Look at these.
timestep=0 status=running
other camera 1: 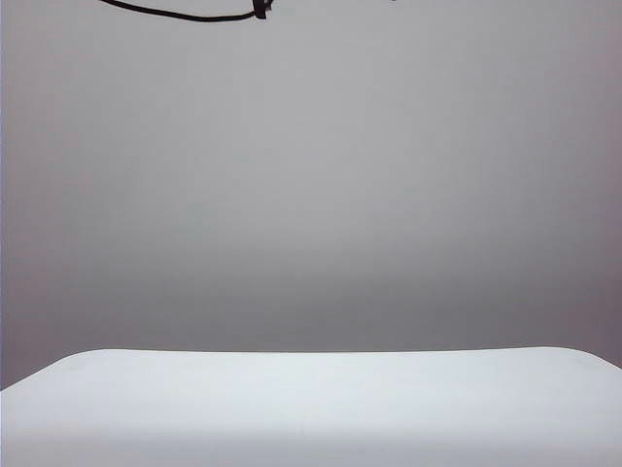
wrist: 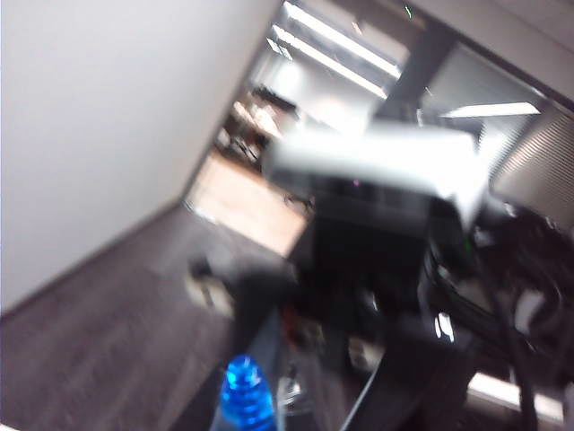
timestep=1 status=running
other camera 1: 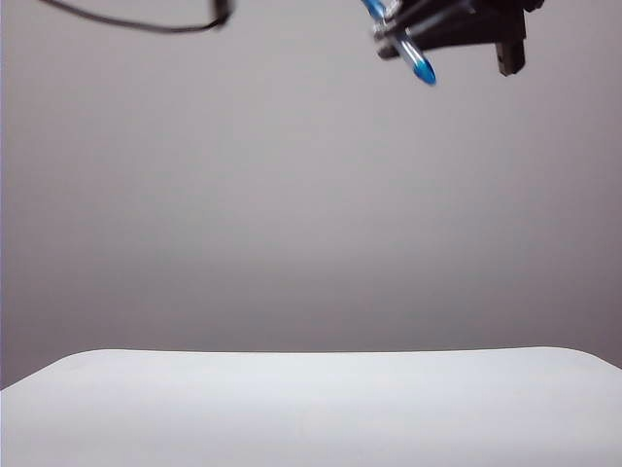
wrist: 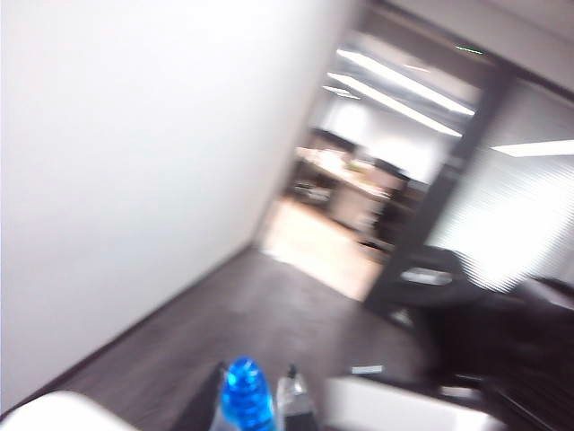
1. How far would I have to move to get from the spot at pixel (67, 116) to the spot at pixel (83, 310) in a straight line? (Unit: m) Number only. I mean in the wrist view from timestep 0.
0.71
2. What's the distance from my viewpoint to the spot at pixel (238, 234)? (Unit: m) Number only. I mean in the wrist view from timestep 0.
2.48
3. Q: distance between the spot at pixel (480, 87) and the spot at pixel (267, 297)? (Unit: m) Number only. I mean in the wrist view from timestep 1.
1.49
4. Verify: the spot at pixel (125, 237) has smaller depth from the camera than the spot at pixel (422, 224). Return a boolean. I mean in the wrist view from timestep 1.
true
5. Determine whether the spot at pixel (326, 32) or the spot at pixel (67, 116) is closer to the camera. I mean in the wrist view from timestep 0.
spot at pixel (67, 116)
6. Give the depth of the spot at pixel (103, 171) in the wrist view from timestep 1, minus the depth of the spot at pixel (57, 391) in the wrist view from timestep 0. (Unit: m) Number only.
-0.22
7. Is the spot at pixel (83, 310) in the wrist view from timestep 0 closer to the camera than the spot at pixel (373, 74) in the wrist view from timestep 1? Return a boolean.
true
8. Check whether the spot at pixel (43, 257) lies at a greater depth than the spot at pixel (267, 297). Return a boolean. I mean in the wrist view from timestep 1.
false
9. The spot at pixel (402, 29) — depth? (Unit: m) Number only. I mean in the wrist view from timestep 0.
2.06
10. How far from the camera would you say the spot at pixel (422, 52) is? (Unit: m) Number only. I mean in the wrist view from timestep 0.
1.99
